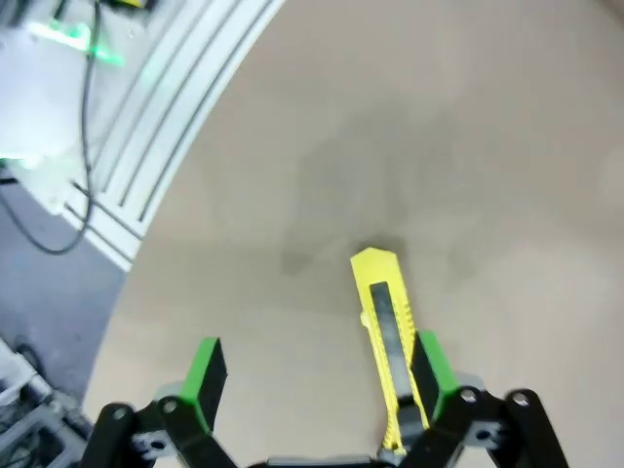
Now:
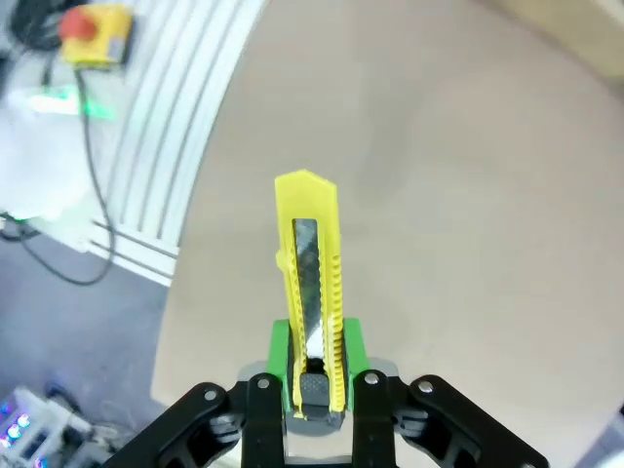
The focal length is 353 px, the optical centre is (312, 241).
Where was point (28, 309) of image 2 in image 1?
[17, 258]
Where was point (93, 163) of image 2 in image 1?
[88, 114]
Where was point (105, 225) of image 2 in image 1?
[85, 190]
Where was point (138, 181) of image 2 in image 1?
[132, 148]
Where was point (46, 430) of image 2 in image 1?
[7, 382]
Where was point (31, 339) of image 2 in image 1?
[13, 289]
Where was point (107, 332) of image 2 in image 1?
[88, 304]
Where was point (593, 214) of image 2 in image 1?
out of view
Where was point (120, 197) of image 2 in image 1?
[109, 162]
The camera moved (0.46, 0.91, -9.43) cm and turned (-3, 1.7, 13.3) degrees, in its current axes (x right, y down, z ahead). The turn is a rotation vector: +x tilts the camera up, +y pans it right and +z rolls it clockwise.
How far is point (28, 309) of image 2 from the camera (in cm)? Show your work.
Match in image 1: (17, 258)
Lens distortion: too large to triangulate
Estimated depth ≈ 143.8 cm
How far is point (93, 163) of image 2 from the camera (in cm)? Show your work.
Match in image 1: (88, 114)
Lens distortion: too large to triangulate
Estimated depth ≈ 40.7 cm
